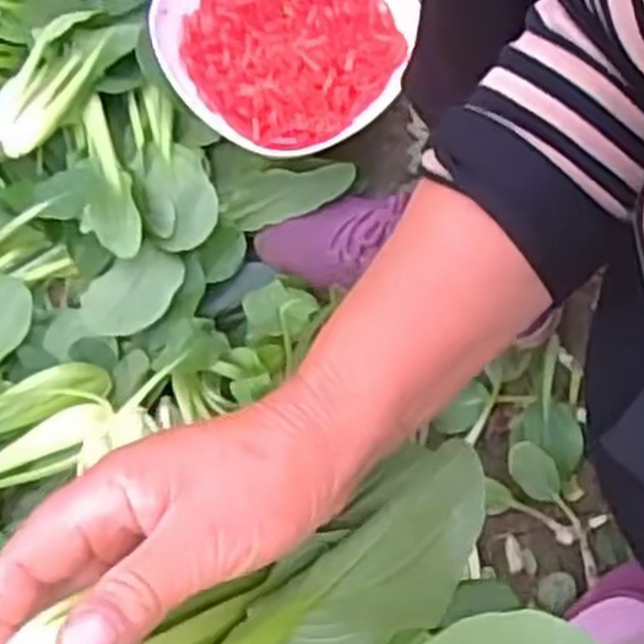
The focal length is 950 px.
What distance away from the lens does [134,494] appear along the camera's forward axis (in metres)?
0.340

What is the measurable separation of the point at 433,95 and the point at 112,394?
0.323 meters

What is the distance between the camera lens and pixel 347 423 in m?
0.348

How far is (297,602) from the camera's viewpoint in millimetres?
370

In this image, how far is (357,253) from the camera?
2.257ft

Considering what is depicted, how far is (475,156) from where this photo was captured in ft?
1.205

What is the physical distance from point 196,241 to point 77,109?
15.0cm

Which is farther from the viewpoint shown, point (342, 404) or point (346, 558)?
point (346, 558)

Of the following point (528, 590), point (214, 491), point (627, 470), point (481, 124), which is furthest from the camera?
point (528, 590)

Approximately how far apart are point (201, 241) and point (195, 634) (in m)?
0.410

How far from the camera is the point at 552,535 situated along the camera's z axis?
701mm

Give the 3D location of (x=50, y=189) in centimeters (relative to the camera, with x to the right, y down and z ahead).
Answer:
(-20.6, -10.1, 74.3)

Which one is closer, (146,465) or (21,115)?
(146,465)

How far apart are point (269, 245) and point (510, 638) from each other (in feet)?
1.498

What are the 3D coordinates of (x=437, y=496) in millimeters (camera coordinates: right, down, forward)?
(49, 74, 404)

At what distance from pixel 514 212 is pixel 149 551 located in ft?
0.611

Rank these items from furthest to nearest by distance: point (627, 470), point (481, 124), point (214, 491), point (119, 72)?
point (119, 72)
point (627, 470)
point (481, 124)
point (214, 491)

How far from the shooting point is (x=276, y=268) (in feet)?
2.425

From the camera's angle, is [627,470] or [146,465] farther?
[627,470]

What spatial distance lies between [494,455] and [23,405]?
0.343 metres

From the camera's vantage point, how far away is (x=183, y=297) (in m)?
0.718

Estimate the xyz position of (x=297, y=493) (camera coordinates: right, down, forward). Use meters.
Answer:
(-0.008, 0.060, 0.338)

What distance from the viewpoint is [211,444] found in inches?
13.45
